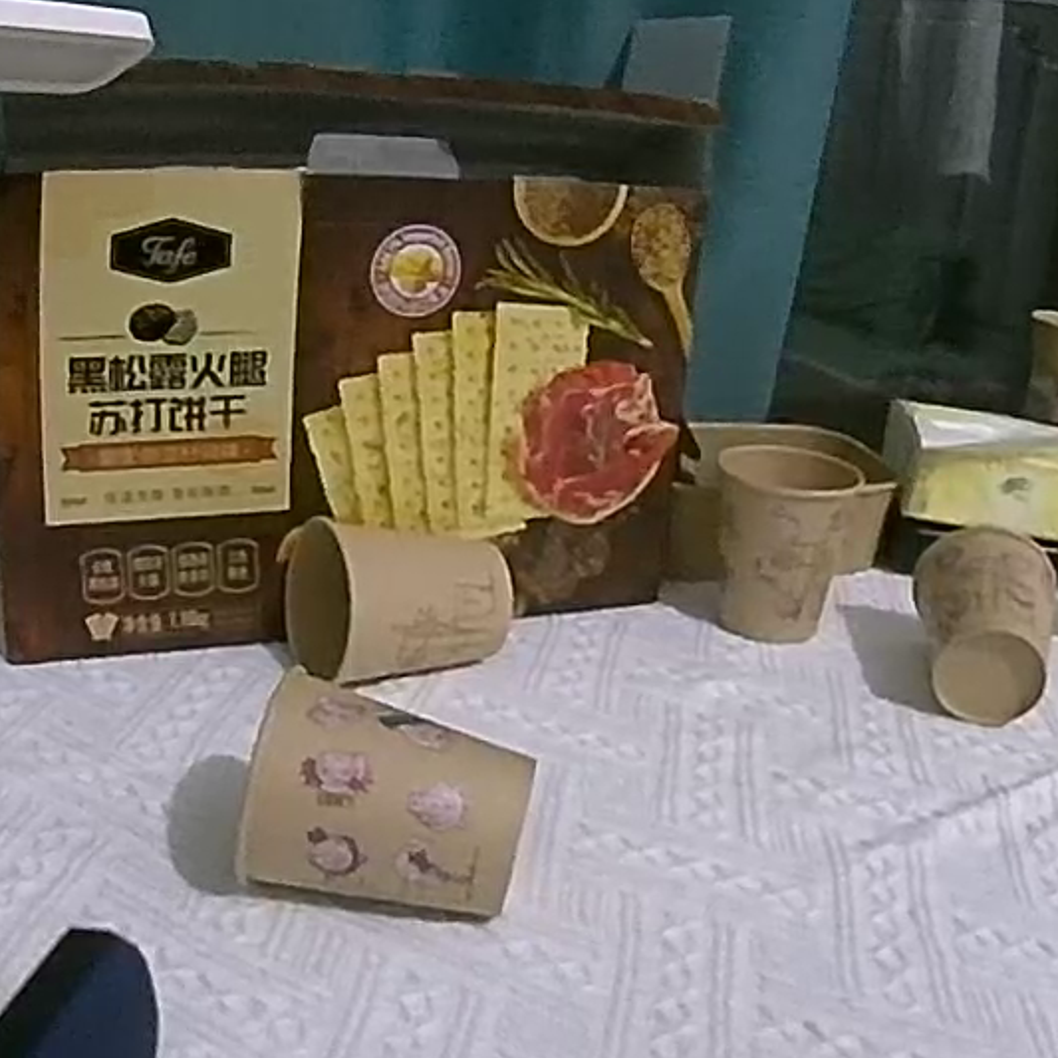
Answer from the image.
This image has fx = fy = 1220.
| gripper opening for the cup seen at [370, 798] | 2.4 inches |
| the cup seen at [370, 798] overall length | 3.3 inches |
